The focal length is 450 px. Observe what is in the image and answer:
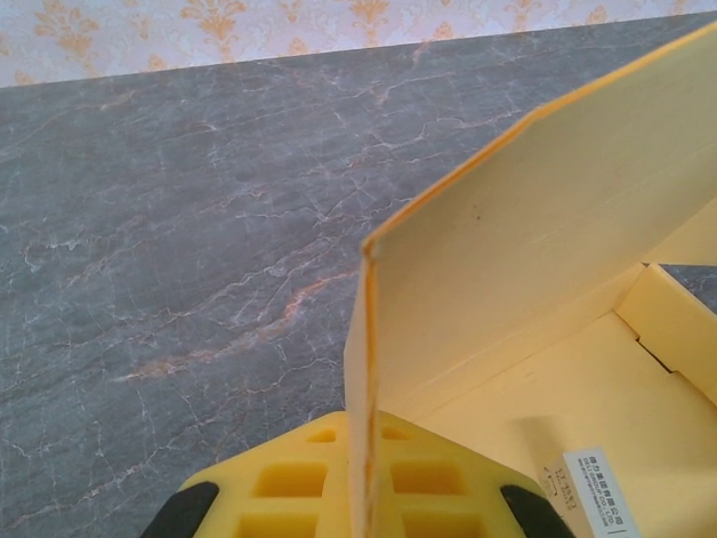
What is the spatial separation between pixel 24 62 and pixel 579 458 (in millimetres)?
562

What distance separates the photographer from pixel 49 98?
0.41 metres

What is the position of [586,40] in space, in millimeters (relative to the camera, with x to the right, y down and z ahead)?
(197, -197, 387)

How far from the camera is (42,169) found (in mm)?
345

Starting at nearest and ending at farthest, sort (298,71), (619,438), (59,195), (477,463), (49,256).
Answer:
(477,463)
(619,438)
(49,256)
(59,195)
(298,71)

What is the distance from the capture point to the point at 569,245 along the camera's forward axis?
117 millimetres

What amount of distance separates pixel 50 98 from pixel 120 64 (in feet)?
0.24

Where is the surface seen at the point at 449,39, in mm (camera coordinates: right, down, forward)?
(87, -219, 427)

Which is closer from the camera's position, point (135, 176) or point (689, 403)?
point (689, 403)

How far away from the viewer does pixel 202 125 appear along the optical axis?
1.186 feet

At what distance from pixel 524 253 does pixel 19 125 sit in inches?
18.04

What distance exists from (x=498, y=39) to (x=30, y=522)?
464 mm

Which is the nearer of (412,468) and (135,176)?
(412,468)

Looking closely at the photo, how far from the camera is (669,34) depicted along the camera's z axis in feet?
1.25

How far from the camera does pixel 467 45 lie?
400mm

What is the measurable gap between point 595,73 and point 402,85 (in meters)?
0.15

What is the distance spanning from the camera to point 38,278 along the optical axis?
0.28 meters

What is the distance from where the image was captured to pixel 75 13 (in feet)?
1.32

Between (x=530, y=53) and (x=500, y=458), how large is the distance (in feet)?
1.11

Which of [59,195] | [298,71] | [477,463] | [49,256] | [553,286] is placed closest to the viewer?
[477,463]

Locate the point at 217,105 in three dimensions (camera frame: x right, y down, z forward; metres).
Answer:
(-0.119, -0.138, 0.377)

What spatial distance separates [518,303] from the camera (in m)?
0.14

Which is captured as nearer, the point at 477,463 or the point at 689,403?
the point at 477,463
